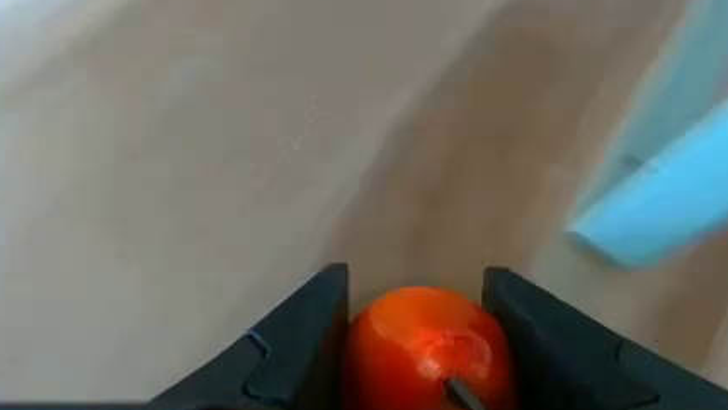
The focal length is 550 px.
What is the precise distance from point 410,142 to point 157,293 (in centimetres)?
6.4

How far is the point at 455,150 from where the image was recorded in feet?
0.425

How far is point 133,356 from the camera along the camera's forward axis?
3.97 inches

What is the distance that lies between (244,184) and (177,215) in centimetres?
1.5

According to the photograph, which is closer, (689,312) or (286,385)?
(286,385)

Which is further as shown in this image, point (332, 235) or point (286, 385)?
point (332, 235)

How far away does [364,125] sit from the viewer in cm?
12.8

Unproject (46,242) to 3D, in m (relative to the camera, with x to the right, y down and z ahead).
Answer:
(-0.062, 0.007, 0.107)

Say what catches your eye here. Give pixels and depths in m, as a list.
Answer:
- red-orange fruit [419,385]: 0.076 m
- light wooden table [104,147]: 0.116 m

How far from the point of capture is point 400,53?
13.9 cm

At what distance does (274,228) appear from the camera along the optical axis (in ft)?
0.377

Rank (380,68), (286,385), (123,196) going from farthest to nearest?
(380,68)
(123,196)
(286,385)

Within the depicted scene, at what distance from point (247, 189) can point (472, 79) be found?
0.207 feet

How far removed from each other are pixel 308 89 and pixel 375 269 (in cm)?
4.6

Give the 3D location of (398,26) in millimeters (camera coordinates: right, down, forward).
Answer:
(9, -46, 142)

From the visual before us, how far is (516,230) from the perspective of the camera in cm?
12.4

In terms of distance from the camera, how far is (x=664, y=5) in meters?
0.161

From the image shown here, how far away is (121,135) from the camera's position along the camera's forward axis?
11.8cm
